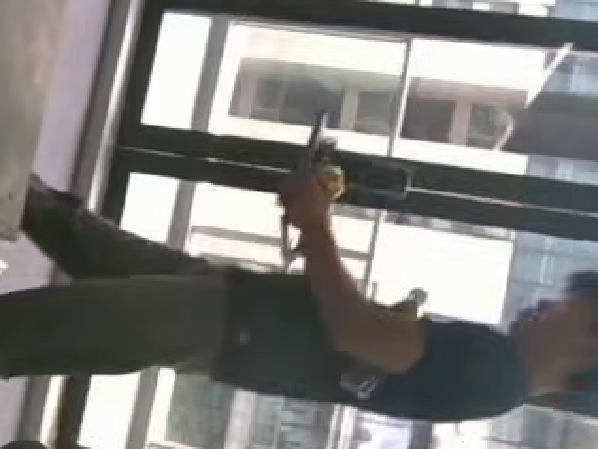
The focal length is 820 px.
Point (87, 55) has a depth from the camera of eight feet.
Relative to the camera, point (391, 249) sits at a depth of eight feet.
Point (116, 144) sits nine feet from the camera.
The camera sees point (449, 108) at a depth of nine feet.
